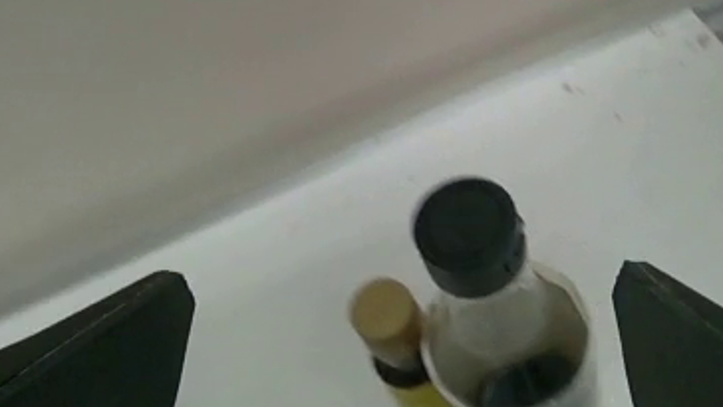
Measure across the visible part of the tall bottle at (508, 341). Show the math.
Real size ≈ 6.1 cm
Endpoints: (423, 356), (588, 329)
Size in pixels = sqrt((588 - 423)^2 + (356 - 329)^2) = 167 px
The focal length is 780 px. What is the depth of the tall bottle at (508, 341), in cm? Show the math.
Depth = focal length * real size / size in pixels = 780 * 6.1 / 167 = 28.5 cm
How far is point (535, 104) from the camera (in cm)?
56.4
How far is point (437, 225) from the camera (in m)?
0.223
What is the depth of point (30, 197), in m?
0.528
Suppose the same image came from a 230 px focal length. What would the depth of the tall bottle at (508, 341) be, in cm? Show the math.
Depth = focal length * real size / size in pixels = 230 * 6.1 / 167 = 8.4 cm
